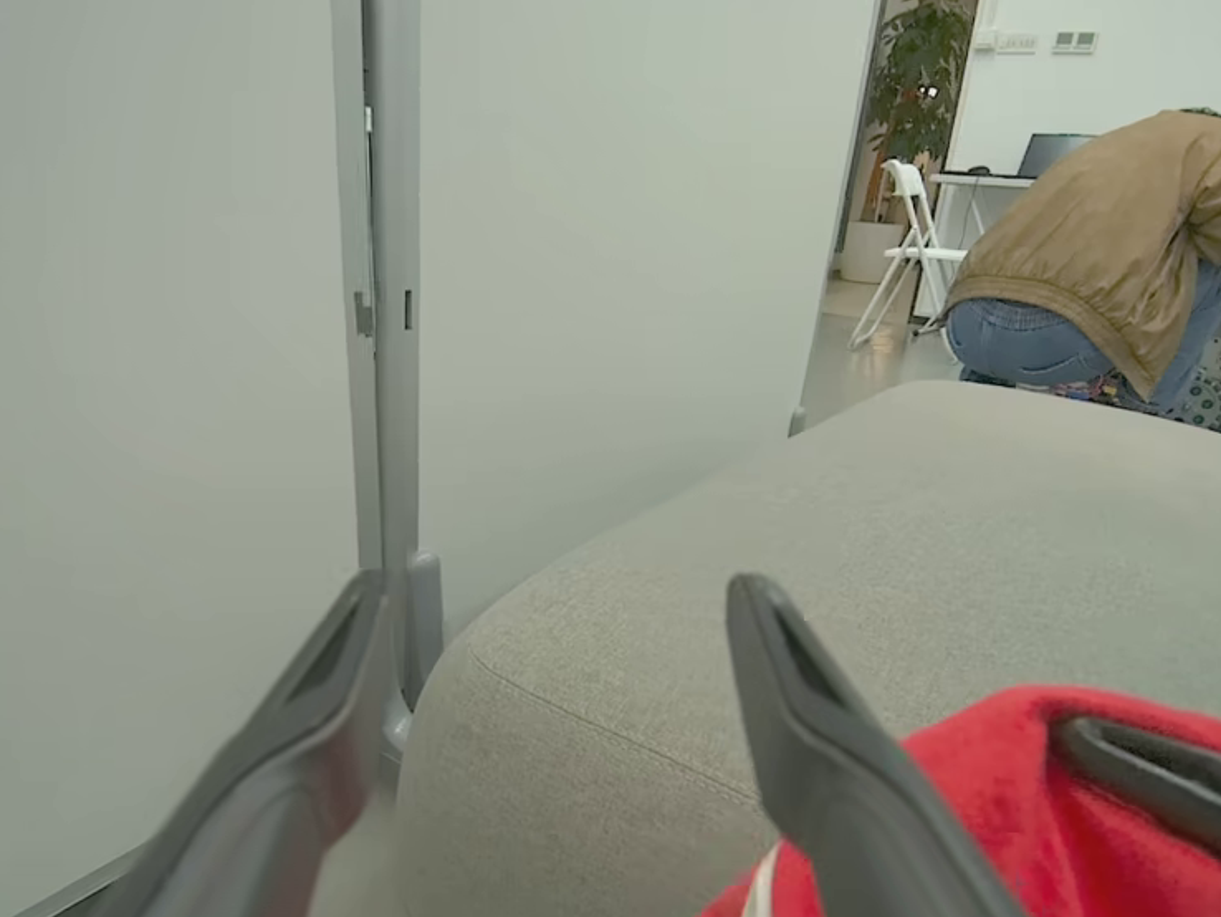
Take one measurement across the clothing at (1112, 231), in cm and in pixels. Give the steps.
True size ≈ 40.7 cm
Edge pixels: (1041, 176), (1193, 294)
Apparent size = √((1193 - 1041)² + (294 - 176)²) = 192 px
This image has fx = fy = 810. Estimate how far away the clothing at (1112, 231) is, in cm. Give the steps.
Distance = focal length × true size / apparent size = 810 × 40.7 / 192 = 171.7 cm
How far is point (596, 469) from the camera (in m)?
1.02
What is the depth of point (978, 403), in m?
0.98
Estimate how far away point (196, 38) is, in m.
0.51
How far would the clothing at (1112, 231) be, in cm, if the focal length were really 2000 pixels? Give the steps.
Distance = focal length × true size / apparent size = 2000 × 40.7 / 192 = 424.0 cm
